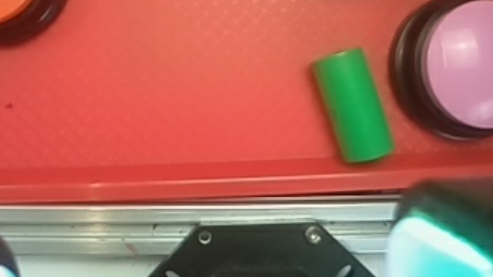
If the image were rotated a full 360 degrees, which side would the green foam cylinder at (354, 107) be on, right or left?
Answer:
Right
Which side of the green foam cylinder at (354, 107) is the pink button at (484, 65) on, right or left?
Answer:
Right
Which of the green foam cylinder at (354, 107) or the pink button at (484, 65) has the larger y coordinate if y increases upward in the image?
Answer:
The pink button
